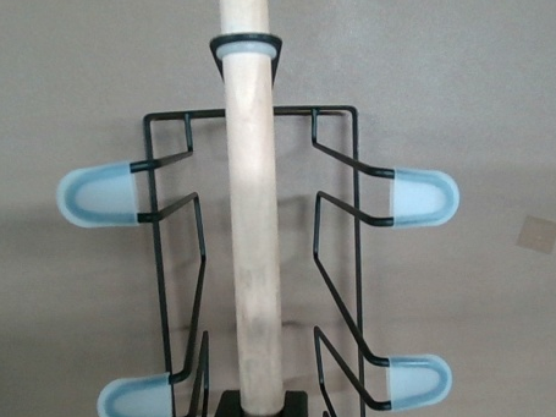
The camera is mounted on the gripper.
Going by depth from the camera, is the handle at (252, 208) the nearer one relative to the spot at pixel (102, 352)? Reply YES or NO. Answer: YES
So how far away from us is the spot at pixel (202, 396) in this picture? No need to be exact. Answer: About 33 cm from the camera.
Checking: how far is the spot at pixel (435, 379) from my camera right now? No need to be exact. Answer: Somewhere near 17 cm.
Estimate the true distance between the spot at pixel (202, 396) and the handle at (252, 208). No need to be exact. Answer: roughly 24 cm
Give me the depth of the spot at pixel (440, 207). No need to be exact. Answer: Close to 16 cm.
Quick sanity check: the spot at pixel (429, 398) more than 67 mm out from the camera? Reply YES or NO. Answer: YES
